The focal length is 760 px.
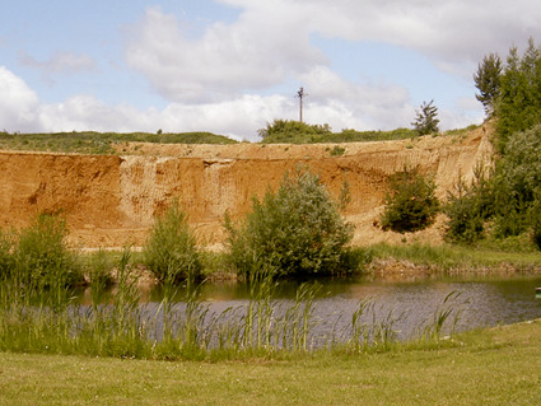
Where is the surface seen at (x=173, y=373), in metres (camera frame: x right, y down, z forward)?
(-1.66, 2.93, 12.94)

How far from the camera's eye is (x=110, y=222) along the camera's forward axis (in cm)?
5149

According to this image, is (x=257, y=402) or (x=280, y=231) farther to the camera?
(x=280, y=231)

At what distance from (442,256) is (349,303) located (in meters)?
15.7

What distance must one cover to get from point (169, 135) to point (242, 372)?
208 feet

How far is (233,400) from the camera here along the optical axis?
35.5ft

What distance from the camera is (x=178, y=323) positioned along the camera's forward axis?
55.7ft

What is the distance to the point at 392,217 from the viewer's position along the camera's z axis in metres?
47.7

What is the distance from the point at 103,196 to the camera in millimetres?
52448

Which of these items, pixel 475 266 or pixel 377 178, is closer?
pixel 475 266

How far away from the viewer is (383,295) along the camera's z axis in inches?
1165

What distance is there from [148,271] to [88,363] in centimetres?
2139

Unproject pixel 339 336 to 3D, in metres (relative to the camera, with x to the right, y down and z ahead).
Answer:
(1.73, 3.37, 19.24)

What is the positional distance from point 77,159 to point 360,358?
133 ft

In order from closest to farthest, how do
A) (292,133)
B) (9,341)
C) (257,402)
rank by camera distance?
1. (257,402)
2. (9,341)
3. (292,133)

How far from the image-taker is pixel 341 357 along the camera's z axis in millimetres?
15336

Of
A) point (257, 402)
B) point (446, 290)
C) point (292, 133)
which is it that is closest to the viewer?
point (257, 402)

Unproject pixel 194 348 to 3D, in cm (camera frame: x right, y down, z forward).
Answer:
(-159, 302, 1571)

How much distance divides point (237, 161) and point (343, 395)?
4496cm

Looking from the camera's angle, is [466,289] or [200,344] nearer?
[200,344]

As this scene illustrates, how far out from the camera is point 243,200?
54.1m

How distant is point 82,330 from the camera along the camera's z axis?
55.4 ft

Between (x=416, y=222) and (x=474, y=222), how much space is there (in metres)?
3.69
